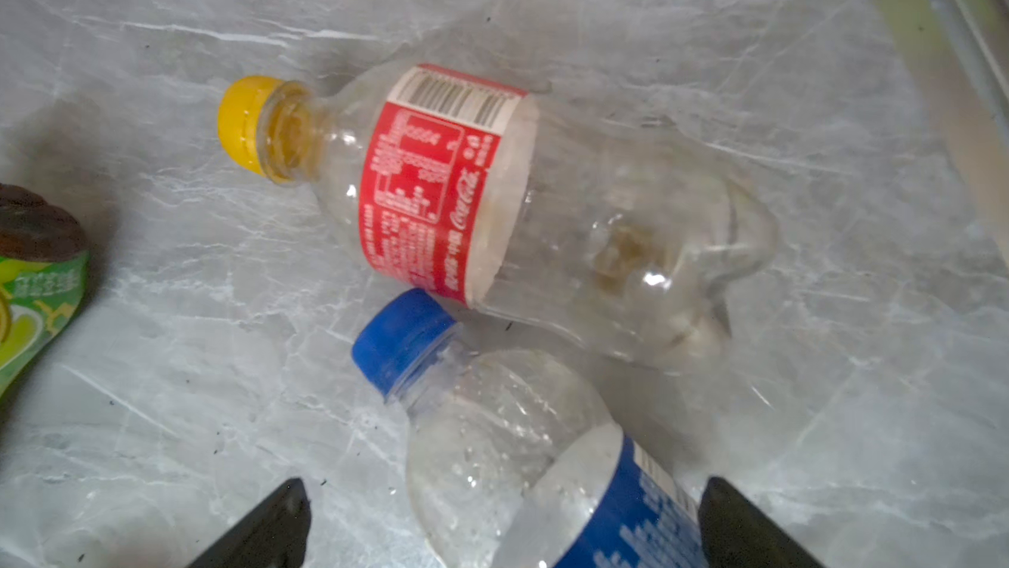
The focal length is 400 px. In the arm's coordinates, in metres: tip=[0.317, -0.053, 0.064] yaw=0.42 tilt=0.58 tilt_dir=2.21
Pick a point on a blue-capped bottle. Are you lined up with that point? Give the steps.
Blue-capped bottle: pixel (419, 360)
Going straight down, the gripper lands at: (522, 433)
Offset right in the picture ≈ -0.025 m
Offset up in the picture ≈ 0.029 m
Picture right, in the arm's axes = (cos(yaw), sin(yaw)) = (cos(0.42), sin(0.42)) = (0.913, 0.408)
Picture up, in the arm's axes = (-sin(yaw), cos(yaw)) = (-0.408, 0.913)
Move = offset right × picture right + offset up × picture up = -0.025 × (0.913, 0.408) + 0.029 × (-0.408, 0.913) = (-0.035, 0.016) m
Target = tip + move = (0.317, -0.053) + (-0.035, 0.016) = (0.282, -0.037) m
Distance to move = √((-0.035)² + 0.016²) = 0.038 m
Lined up (within 0.02 m)? 0.038 ≥ 0.02, so no
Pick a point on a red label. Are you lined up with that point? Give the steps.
Red label: pixel (431, 156)
Going straight down, the gripper lands at: (522, 433)
Offset right in the picture ≈ -0.016 m
Offset up in the picture ≈ 0.076 m
Picture right, in the arm's axes = (cos(yaw), sin(yaw)) = (cos(0.42), sin(0.42)) = (0.913, 0.408)
Picture up, in the arm's axes = (-sin(yaw), cos(yaw)) = (-0.408, 0.913)
Move = offset right × picture right + offset up × picture up = -0.016 × (0.913, 0.408) + 0.076 × (-0.408, 0.913) = (-0.046, 0.063) m
Target = tip + move = (0.317, -0.053) + (-0.046, 0.063) = (0.271, 0.010) m
Distance to move = √((-0.046)² + 0.063²) = 0.078 m
Lined up (within 0.02 m)? 0.078 ≥ 0.02, so no
